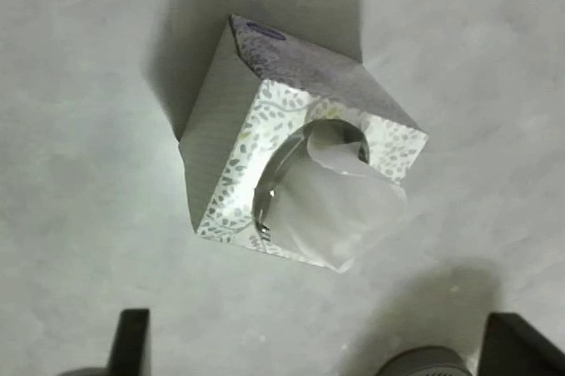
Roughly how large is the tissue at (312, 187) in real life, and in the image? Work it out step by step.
Physical size ~ 7.8 cm
Edge pixels: (280, 146), (360, 246)
Size in the image = sqrt((360 - 280)**2 + (246 - 146)**2) = 128 px
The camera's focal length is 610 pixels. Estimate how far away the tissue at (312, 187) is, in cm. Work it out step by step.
Distance = focal length * physical size / size in the image = 610 * 7.8 / 128 = 37.2 cm
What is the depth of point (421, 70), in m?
0.48
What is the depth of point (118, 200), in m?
0.53
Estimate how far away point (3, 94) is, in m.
0.47
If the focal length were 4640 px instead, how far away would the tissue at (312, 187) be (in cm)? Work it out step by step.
Distance = focal length * physical size / size in the image = 4640 * 7.8 / 128 = 282.8 cm
